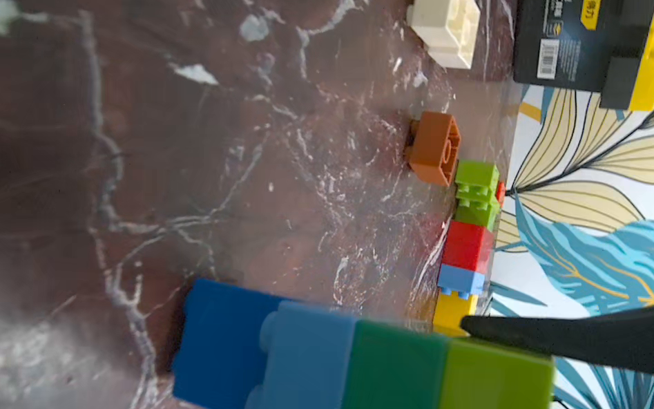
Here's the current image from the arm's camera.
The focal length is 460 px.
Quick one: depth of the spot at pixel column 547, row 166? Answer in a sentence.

From the lens, the spot at pixel column 547, row 166 is about 0.708 m away.

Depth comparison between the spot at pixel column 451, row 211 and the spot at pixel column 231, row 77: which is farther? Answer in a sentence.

As for the spot at pixel column 451, row 211 and the spot at pixel column 231, row 77, the farther away is the spot at pixel column 451, row 211.

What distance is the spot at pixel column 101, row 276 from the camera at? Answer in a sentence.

The range from the camera to the spot at pixel column 101, row 276 is 0.113 m.

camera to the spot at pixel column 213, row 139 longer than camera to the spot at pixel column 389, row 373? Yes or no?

Yes.

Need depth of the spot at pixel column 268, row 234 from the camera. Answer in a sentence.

The distance from the camera to the spot at pixel column 268, row 234 comes out to 0.170 m.

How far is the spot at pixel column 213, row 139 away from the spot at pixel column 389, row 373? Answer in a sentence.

The estimated distance from the spot at pixel column 389, row 373 to the spot at pixel column 213, row 139 is 0.083 m.

